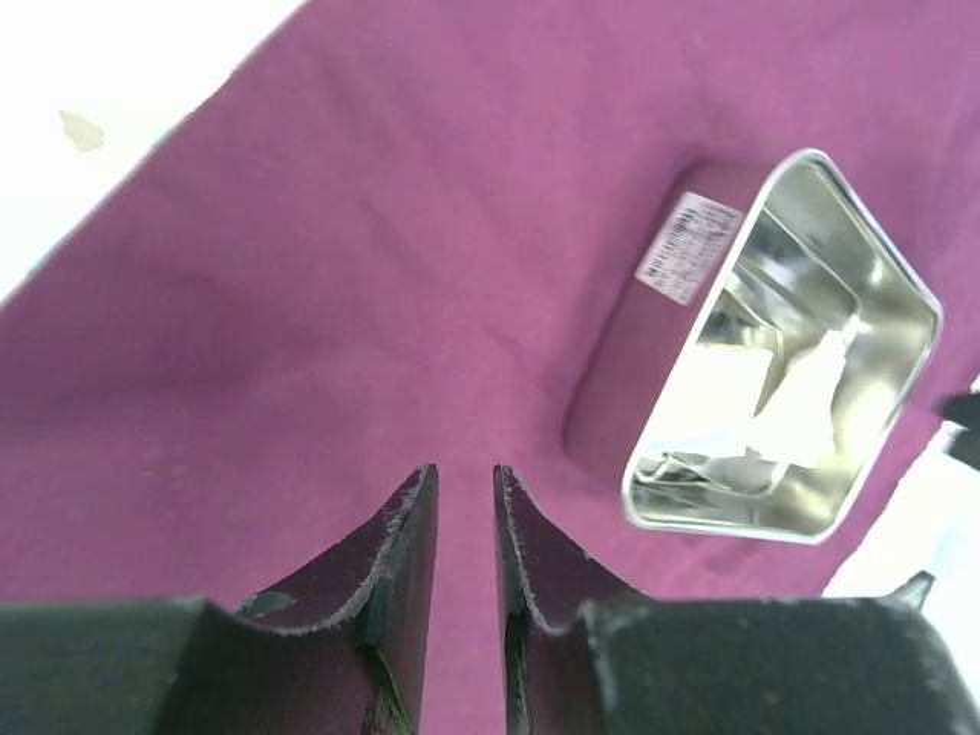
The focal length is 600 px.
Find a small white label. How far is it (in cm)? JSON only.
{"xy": [699, 228], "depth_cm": 22.3}
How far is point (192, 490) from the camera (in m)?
0.171
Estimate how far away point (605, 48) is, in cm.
19.7
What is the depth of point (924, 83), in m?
0.319
